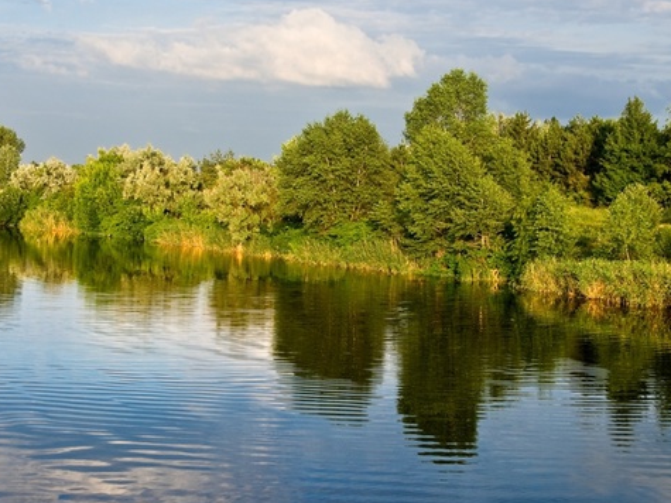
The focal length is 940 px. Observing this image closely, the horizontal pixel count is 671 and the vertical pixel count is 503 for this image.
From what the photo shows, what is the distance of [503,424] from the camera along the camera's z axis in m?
19.2

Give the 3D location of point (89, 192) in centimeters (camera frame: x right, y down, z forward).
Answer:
(-1981, -472, 7510)

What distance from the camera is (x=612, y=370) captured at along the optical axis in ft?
83.3

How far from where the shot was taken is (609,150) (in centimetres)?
5583

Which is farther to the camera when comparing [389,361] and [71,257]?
[71,257]

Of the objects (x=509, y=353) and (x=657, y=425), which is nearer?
(x=657, y=425)

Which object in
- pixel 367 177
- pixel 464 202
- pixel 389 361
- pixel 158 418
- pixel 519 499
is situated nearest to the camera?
pixel 519 499

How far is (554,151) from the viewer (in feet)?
203

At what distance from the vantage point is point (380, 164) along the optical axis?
56317mm

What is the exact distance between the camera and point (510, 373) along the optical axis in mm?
24717

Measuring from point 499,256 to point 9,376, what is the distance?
28.6 metres

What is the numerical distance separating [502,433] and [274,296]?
22.4 metres

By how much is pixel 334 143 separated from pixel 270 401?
3711 cm

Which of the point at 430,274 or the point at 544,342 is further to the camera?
the point at 430,274

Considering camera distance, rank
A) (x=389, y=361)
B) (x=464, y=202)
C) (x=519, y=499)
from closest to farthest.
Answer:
1. (x=519, y=499)
2. (x=389, y=361)
3. (x=464, y=202)

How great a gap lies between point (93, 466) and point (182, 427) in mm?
2794

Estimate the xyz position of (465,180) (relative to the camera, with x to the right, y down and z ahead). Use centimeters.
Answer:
(634, -350, 4650)

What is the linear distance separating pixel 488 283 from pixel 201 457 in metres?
30.8

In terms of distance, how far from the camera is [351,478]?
599 inches

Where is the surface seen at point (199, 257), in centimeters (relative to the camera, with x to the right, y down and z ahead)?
(-848, 40, 5864)

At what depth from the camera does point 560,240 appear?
42.1 meters

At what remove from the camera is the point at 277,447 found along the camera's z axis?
16737 mm

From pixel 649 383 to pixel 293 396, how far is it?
9.18m
